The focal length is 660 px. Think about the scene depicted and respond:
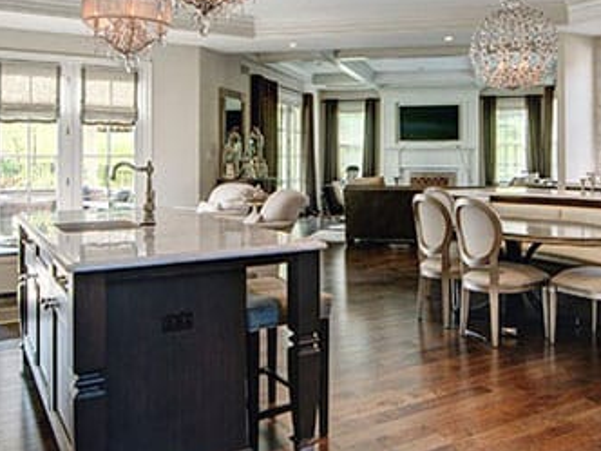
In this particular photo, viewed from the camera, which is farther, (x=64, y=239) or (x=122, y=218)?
(x=122, y=218)

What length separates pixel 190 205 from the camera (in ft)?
29.0

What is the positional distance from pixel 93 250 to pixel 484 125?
12.6 metres

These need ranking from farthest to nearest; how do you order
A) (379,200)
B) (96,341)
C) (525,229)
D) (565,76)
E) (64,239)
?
(379,200) → (565,76) → (525,229) → (64,239) → (96,341)

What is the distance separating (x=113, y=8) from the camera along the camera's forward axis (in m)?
4.33

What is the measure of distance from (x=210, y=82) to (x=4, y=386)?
5.84m

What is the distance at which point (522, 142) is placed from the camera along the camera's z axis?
1365 centimetres

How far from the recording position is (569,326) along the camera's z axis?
4.72 m

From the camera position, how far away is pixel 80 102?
27.2ft

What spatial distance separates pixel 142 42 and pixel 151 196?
1.68 meters

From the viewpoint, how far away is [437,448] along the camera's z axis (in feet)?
9.42

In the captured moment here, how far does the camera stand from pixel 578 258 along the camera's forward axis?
4731 millimetres

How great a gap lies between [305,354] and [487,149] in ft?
39.7

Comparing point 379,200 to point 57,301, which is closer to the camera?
point 57,301

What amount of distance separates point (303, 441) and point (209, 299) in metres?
0.71

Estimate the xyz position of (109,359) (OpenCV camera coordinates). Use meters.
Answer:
(-0.64, 0.44, 2.39)

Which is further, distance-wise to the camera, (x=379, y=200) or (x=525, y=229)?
(x=379, y=200)

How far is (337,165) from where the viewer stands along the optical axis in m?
15.0

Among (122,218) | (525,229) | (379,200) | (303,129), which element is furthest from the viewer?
(303,129)

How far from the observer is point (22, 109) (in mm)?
7990

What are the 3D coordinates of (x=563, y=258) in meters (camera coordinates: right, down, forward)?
(2.02, 0.24, 4.93)

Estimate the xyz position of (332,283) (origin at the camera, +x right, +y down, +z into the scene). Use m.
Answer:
(0.34, 0.55, 6.70)

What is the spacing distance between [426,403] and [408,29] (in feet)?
18.3
